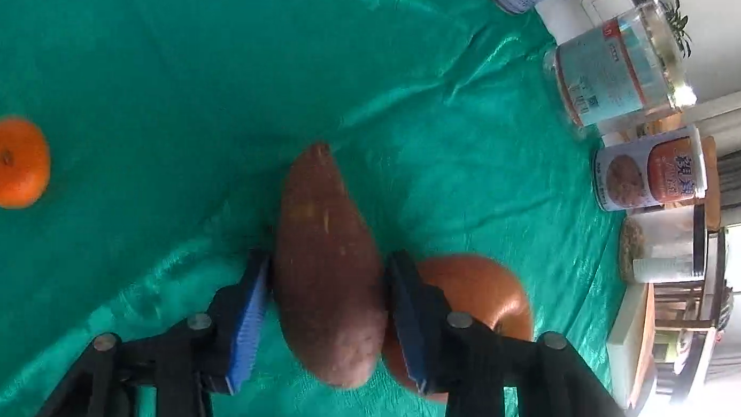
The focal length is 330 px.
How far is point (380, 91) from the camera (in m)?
0.15
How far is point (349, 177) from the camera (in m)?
0.14
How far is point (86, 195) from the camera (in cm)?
9.9
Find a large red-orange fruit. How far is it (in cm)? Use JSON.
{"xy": [477, 295], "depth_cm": 10.9}
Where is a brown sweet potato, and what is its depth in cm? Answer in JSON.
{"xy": [327, 266], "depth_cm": 10.1}
